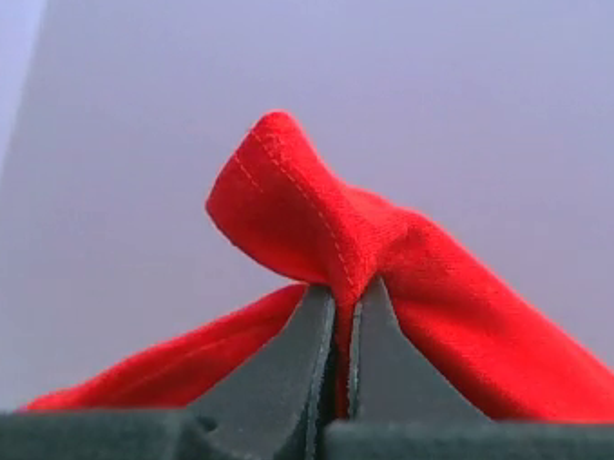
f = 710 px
What is the distance between the camera and the spot at (412, 386)? Answer in a sentence. The spot at (412, 386) sits about 0.086 meters away.
Which object, the spot at (359, 334) or the spot at (151, 91), has more distance to the camera? Tell me briefly. Probably the spot at (151, 91).
Distance of the spot at (598, 312) from the lens? Tell me briefly. Depth: 0.642 meters.
I need the actual distance from the spot at (598, 312) to the spot at (412, 386), not the on-screen one. Tell me briefly. About 0.616 meters, straight-line.
Under 1.3 meters from the camera, the spot at (473, 236)? Reply YES or NO. YES
How far is the spot at (439, 183) from where the picture was taken? Tell me briefly. 0.610 meters or so.
